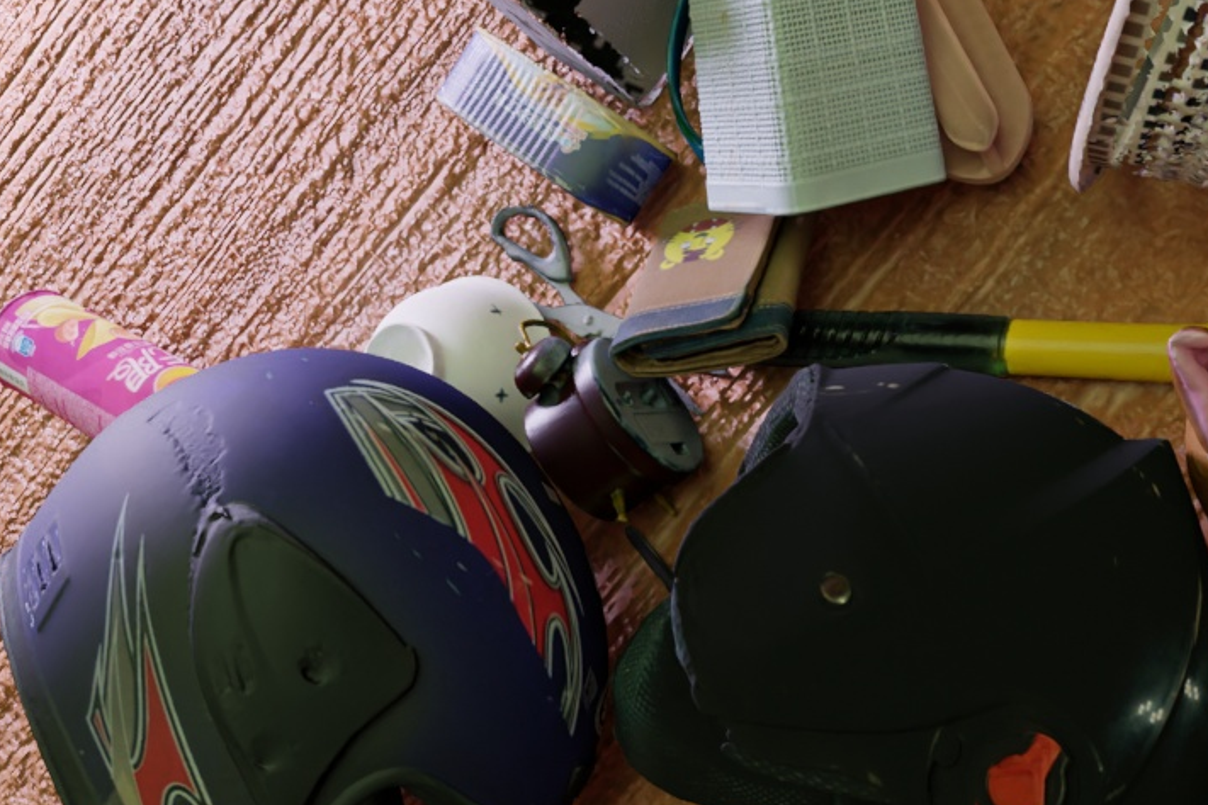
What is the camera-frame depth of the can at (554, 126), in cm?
84.8
